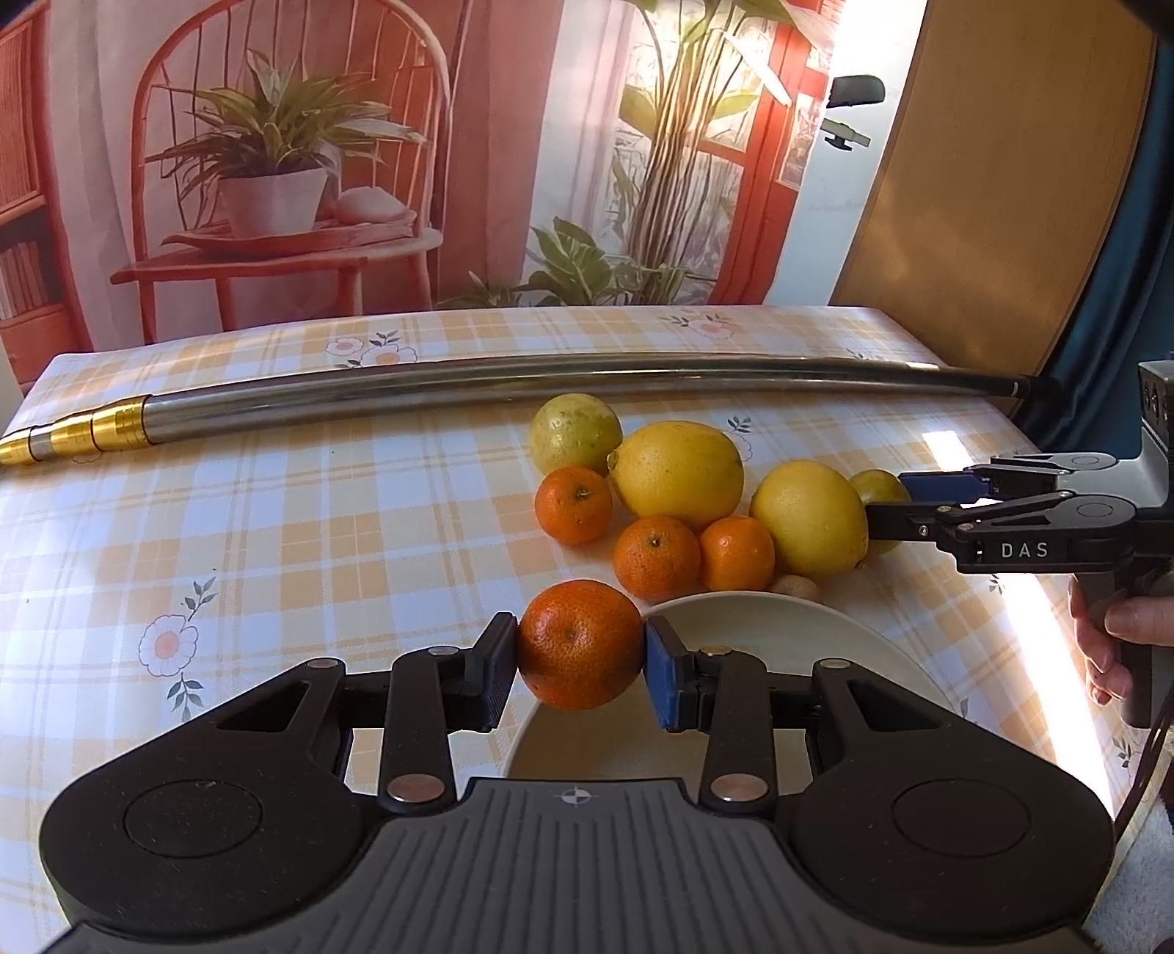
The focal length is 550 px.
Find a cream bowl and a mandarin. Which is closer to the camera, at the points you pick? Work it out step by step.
Cream bowl: at (764, 613), depth ≈ 21.5 cm
Mandarin: at (579, 644), depth ≈ 13.6 cm
Comparison: 13.6 < 21.5
Closer to the camera: mandarin
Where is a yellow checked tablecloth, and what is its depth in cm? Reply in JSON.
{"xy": [293, 514], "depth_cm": 24.1}
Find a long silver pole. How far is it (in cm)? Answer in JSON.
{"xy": [513, 386], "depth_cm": 31.2}
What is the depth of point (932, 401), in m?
0.435
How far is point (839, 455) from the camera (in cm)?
34.6
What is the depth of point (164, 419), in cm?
24.5
